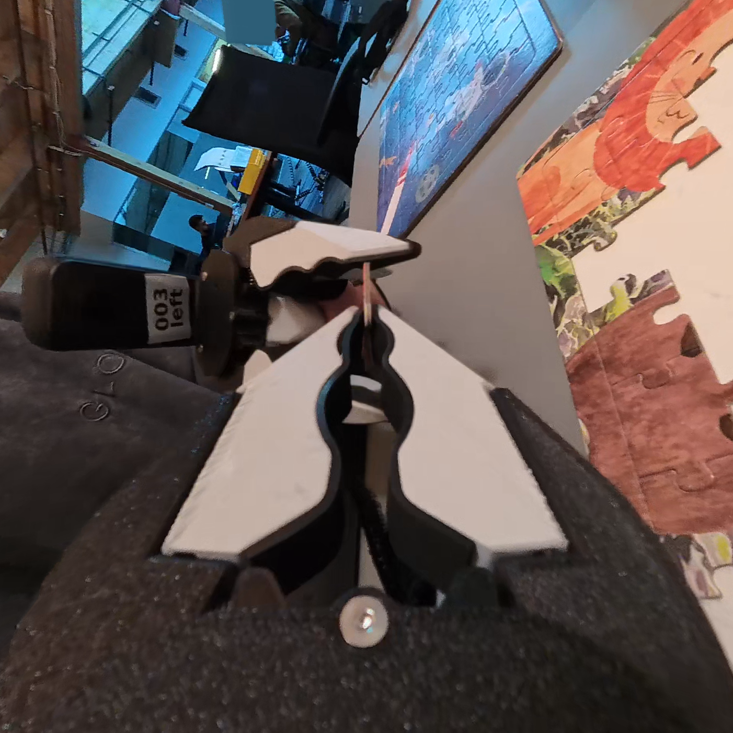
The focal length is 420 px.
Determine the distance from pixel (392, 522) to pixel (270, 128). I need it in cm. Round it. 127
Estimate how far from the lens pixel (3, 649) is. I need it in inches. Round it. 11
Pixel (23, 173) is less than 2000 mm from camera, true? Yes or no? no
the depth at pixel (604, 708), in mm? 46
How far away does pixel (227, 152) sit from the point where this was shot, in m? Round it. 3.54
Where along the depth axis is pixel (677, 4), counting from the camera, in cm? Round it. 18
